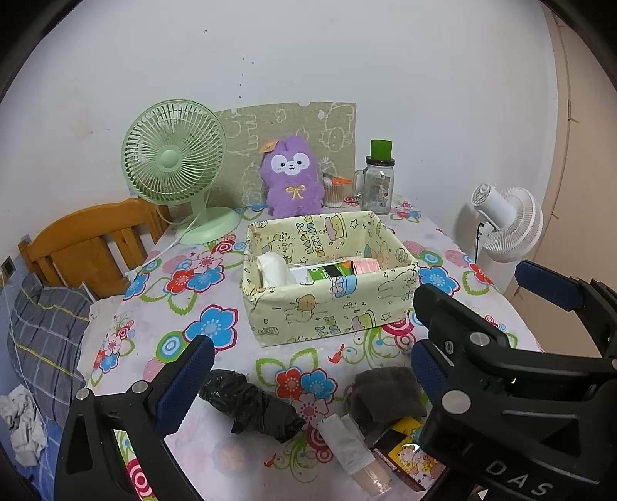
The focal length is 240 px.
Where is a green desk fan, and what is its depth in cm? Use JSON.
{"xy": [174, 148], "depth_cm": 32.6}
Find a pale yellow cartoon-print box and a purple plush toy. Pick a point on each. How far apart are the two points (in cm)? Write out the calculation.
Pale yellow cartoon-print box: at (320, 308), depth ≈ 24.7 cm
Purple plush toy: at (296, 192), depth ≈ 51.8 cm
Difference in the image plane ≈ 22.1 cm
Depth difference = 51.8 − 24.7 = 27.1 cm
Distance = √(difference in the image plane² + depth difference²) = √(22.1² + 27.1²) = 35.0 cm
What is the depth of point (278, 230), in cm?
34.9
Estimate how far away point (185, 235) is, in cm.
49.8
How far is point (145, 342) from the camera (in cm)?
28.1
